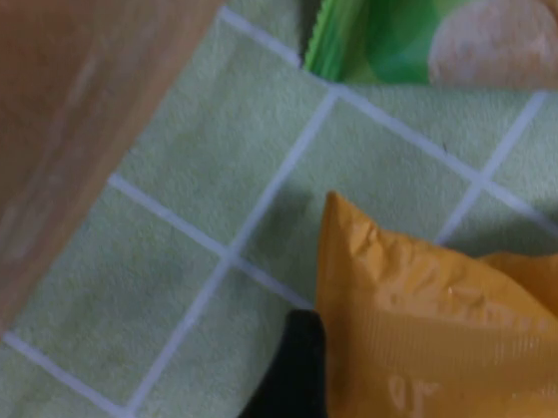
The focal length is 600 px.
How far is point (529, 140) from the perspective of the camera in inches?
5.97

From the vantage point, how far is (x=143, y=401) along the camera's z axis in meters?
0.157

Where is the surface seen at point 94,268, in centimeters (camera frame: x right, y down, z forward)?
(-4.8, 1.6, 15.6)

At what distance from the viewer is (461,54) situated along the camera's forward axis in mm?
129

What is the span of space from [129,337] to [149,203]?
35 millimetres

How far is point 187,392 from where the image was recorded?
15.7cm

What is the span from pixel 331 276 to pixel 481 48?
0.186 ft

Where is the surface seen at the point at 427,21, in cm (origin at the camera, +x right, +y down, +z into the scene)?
(3.1, -4.0, 12.8)

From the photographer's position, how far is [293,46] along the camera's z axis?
0.153m

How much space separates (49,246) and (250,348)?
57 mm

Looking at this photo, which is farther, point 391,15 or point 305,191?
point 305,191

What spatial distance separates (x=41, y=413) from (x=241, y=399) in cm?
5.2

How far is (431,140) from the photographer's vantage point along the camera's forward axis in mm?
153

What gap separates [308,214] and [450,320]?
1.90 inches

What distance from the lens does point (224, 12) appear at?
15.1cm

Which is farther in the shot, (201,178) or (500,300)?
(201,178)

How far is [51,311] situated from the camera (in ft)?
0.514

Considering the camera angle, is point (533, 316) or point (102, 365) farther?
point (102, 365)

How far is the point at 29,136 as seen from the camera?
0.492 feet

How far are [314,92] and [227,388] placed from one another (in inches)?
3.14

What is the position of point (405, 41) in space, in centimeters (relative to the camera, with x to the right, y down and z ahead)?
(2.8, -3.7, 13.4)
